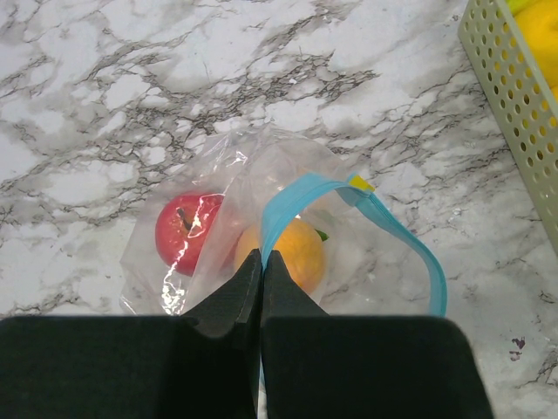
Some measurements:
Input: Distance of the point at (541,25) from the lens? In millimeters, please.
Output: 269 millimeters
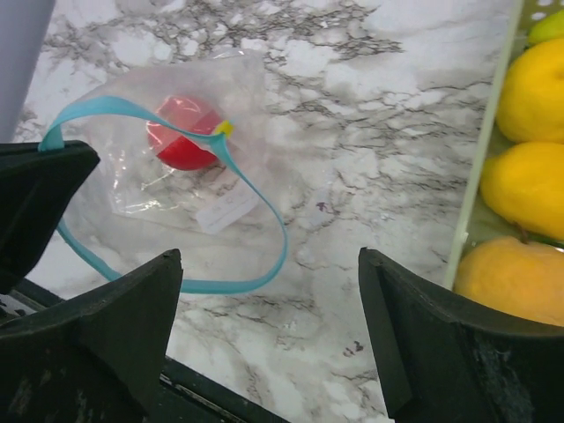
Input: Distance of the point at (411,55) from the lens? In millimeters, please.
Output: 330 millimeters
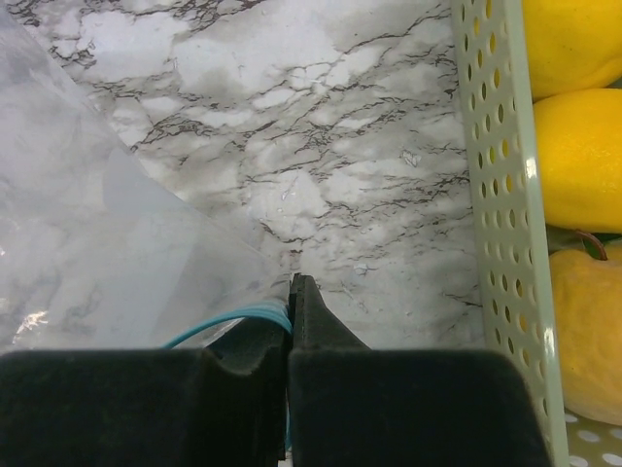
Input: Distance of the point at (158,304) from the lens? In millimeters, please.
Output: 226 millimeters
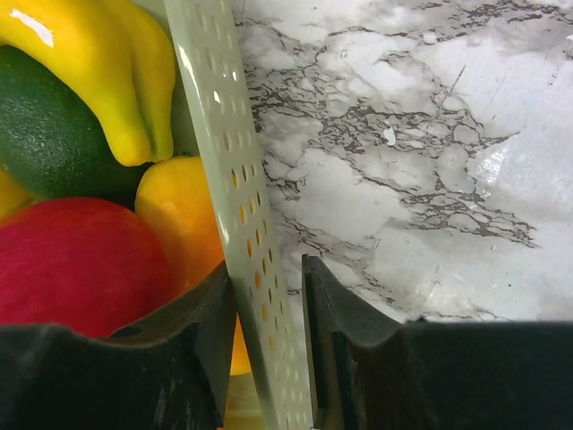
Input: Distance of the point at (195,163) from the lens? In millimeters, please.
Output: 157 millimeters
